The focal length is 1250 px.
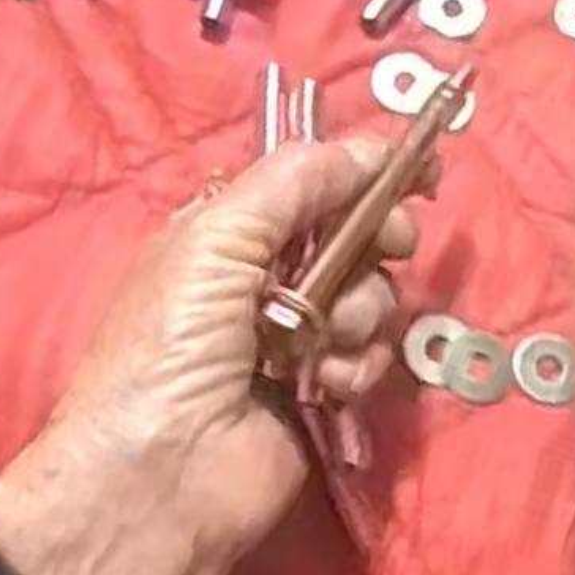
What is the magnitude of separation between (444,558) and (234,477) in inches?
3.82

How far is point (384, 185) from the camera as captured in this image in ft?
1.089

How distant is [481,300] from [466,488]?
0.193 ft

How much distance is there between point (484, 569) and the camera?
14.55 inches

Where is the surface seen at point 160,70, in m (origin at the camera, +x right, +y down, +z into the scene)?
(-0.044, -0.075, 0.424)

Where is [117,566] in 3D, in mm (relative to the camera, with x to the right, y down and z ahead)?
(-39, 63, 293)

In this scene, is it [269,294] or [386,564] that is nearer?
[269,294]

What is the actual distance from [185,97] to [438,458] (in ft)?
0.481

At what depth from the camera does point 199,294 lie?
305 millimetres

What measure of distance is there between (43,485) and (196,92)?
0.172 m

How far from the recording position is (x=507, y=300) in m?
0.398

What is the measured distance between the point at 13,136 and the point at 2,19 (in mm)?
46

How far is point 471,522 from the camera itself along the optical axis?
378mm

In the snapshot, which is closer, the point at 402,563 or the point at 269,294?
the point at 269,294

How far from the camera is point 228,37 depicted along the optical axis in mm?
426

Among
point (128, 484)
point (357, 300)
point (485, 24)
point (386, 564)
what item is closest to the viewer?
point (128, 484)

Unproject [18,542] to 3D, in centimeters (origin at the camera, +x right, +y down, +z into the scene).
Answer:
(-6.1, 5.8, 29.1)

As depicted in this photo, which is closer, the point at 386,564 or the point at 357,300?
the point at 357,300

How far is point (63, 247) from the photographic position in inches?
15.96

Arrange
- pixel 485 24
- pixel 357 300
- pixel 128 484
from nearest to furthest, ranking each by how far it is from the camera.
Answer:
pixel 128 484
pixel 357 300
pixel 485 24

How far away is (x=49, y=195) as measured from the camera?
41.0cm

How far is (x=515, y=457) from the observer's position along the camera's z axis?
1.261 ft

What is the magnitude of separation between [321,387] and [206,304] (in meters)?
0.044
